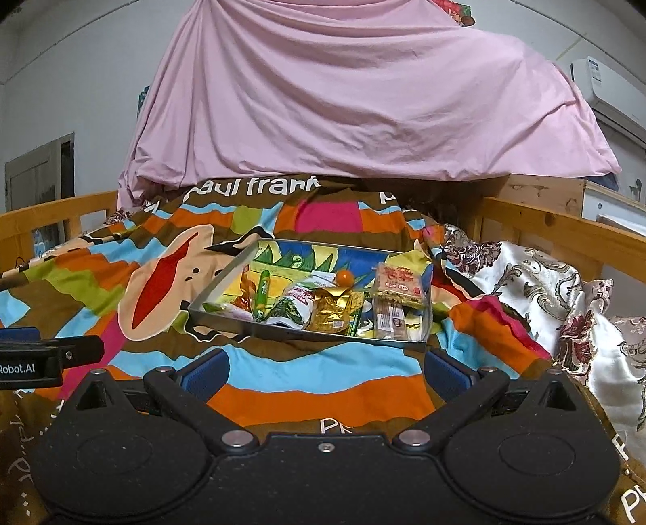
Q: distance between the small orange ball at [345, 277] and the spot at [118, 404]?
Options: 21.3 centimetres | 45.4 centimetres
45.4 centimetres
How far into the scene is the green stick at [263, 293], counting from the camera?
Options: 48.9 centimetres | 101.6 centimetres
48.9 centimetres
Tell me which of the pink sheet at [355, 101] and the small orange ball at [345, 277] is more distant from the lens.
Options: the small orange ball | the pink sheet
the pink sheet
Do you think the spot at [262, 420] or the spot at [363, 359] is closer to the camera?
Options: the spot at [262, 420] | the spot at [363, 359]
the spot at [262, 420]
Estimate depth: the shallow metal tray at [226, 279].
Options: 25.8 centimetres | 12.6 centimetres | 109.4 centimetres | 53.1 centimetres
53.1 centimetres
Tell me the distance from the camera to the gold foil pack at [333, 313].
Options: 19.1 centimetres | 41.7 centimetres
41.7 centimetres
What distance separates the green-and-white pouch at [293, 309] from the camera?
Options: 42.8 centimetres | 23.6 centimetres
42.8 centimetres
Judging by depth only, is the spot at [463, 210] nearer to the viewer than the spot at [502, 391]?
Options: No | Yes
No
